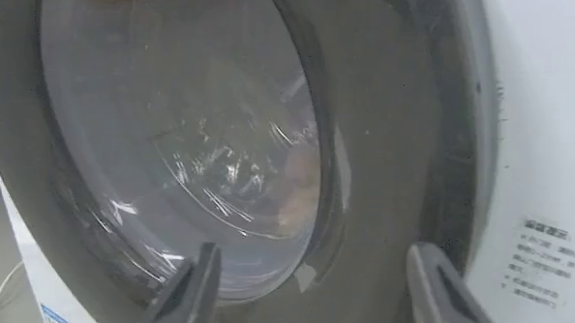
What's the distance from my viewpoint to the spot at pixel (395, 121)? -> 8.7 inches
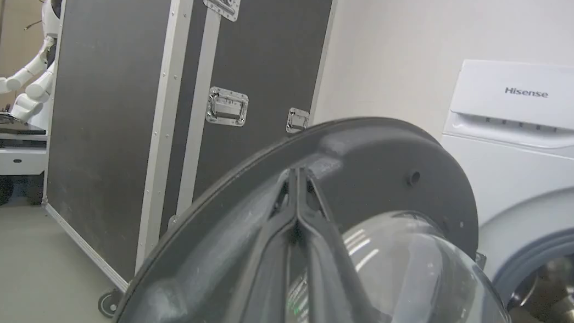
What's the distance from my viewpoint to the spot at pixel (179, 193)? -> 30.5 inches
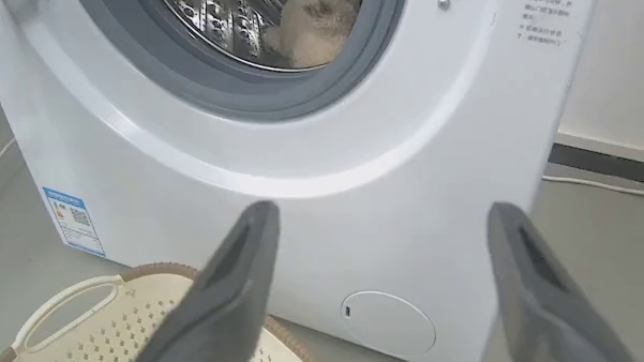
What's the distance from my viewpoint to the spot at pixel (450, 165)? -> 17.3 inches
